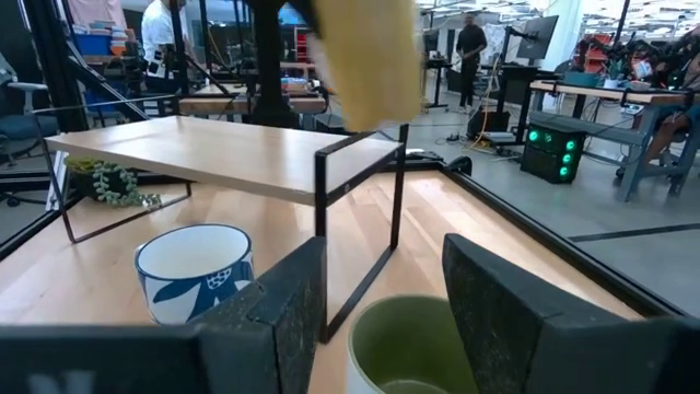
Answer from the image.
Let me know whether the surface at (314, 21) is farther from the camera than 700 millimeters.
no
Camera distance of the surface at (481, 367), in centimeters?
It's 8.3 centimeters away.
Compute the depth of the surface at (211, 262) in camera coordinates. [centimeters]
Roughly 27.4 centimeters.
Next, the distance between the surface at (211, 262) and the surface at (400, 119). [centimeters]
About 20.6 centimeters apart.
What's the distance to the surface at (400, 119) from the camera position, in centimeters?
Around 33.3 centimeters.
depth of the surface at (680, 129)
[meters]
2.951 meters, roughly.
